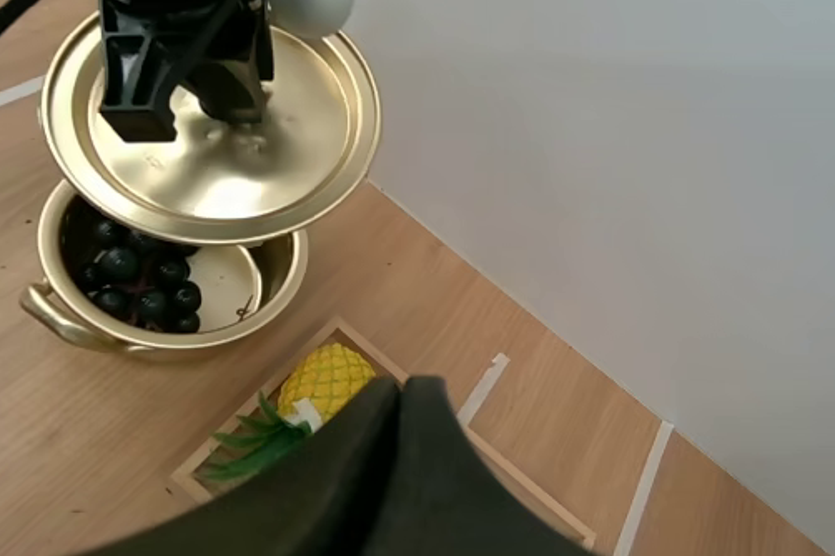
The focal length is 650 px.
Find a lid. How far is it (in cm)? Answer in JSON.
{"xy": [225, 185], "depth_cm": 34.1}
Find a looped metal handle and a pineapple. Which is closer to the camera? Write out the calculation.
Looped metal handle: at (35, 302), depth ≈ 34.6 cm
Pineapple: at (328, 378), depth ≈ 42.2 cm
Compare the depths: 34.6 < 42.2
Answer: looped metal handle
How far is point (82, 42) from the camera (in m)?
0.328
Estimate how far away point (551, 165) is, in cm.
50.4
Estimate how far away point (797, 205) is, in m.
0.422
